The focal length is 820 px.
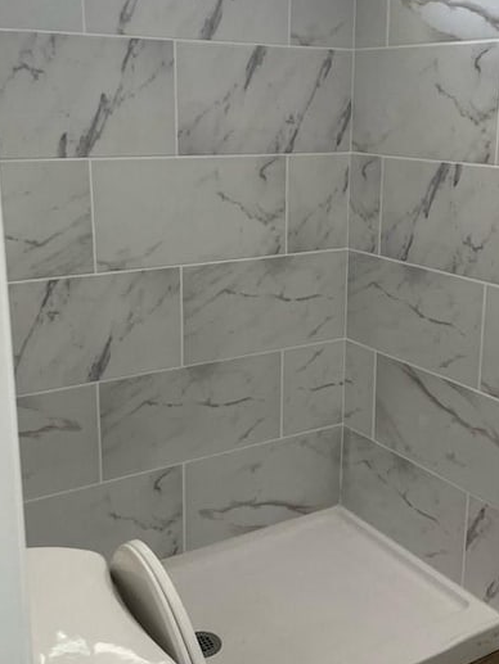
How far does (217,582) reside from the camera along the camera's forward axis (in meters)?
2.47

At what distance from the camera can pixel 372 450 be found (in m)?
2.61

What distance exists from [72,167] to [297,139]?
2.19 ft

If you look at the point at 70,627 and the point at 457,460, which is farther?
the point at 457,460

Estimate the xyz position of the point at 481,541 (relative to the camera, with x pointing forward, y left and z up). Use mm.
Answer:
(2248, -636, -572)

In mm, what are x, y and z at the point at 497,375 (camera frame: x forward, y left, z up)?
(2103, -640, -113)

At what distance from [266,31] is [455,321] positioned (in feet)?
3.12

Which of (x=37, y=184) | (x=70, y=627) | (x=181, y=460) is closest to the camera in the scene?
(x=70, y=627)

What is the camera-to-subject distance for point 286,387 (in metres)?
2.58

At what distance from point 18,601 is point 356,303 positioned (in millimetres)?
2041

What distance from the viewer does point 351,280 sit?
2575mm

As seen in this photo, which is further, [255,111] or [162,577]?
[255,111]

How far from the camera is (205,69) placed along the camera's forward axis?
7.17ft

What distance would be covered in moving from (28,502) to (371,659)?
38.4 inches

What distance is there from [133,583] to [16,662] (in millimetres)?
706

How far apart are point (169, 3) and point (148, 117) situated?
0.29 metres

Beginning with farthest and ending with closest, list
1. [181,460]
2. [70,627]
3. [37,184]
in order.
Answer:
1. [181,460]
2. [37,184]
3. [70,627]

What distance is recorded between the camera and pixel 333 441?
2725 millimetres

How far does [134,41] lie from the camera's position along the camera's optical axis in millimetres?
2078

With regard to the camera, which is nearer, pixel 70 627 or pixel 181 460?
pixel 70 627

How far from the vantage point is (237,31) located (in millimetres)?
2203

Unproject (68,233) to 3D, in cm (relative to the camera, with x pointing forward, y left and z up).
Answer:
(213, 46, 25)

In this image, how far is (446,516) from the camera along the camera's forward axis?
7.72ft
